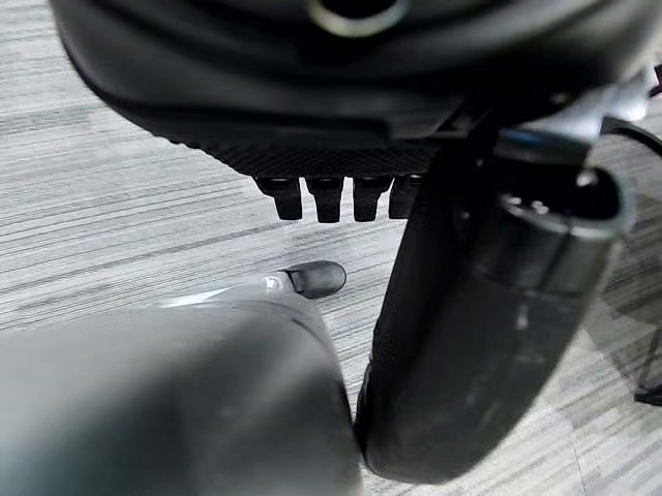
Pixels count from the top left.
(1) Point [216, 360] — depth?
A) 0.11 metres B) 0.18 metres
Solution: A)
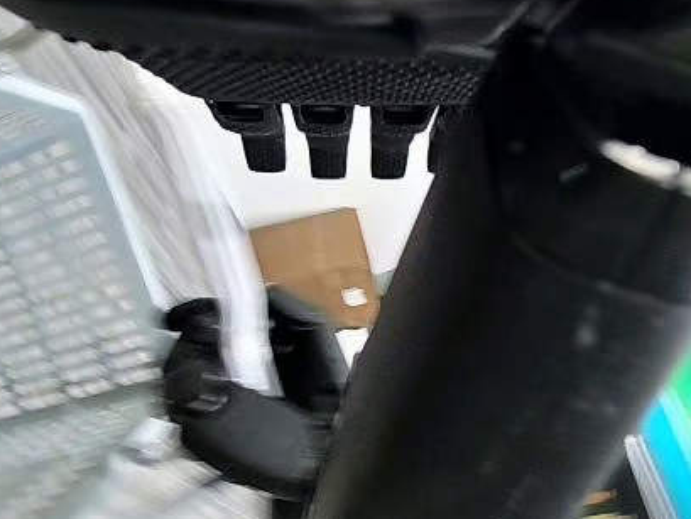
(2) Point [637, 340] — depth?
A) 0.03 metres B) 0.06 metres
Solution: B)
